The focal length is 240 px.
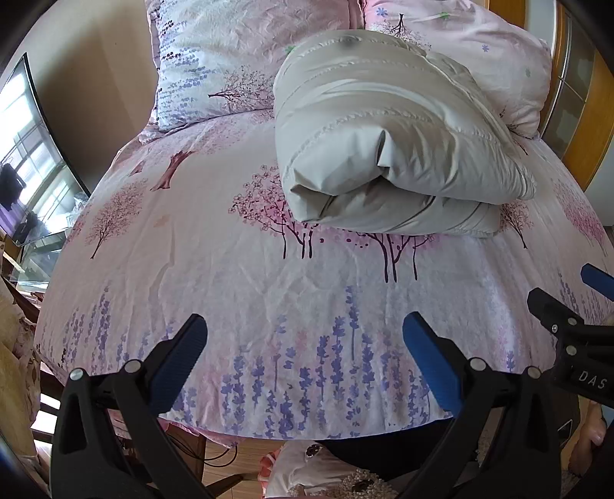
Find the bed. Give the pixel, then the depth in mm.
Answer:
(192, 249), 225 mm

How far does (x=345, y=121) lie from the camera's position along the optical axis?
12.7cm

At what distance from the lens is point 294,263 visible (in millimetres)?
211

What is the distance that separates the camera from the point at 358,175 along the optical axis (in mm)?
136

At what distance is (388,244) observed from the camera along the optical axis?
0.712 feet

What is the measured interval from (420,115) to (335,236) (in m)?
0.135

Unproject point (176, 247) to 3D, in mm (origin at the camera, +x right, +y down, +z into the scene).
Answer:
(-140, -4, 228)

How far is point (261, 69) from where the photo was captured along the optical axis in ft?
1.110

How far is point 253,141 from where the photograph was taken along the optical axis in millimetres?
339

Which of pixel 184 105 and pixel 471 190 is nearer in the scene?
pixel 471 190

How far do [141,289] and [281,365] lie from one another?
0.164 m

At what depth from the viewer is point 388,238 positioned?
0.222 m

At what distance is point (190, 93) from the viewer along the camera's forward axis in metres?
0.353

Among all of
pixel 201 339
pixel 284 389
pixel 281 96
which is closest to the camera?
pixel 201 339

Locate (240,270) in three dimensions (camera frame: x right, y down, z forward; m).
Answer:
(-0.060, 0.017, 0.209)

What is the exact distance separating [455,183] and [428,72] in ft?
0.416

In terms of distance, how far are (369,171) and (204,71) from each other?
433 mm

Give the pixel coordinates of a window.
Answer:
(30,153)

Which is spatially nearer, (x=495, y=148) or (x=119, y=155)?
(x=495, y=148)
